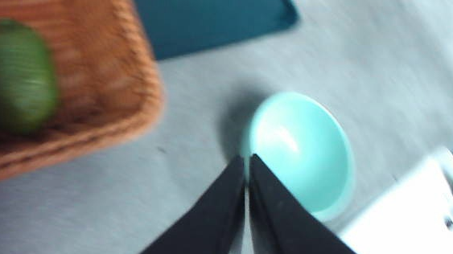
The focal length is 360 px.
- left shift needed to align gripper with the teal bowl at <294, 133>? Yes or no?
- no
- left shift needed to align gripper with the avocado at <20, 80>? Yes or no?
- yes
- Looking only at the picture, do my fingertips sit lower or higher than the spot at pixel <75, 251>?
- In the picture, the fingertips appear higher than the spot at pixel <75, 251>.
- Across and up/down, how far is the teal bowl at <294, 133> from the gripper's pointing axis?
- The gripper should go 2in to the right and 5in down.
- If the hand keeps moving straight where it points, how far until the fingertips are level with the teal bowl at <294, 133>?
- That'd be 10in.
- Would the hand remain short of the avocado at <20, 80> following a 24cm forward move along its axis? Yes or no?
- no
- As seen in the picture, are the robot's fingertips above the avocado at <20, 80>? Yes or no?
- No.
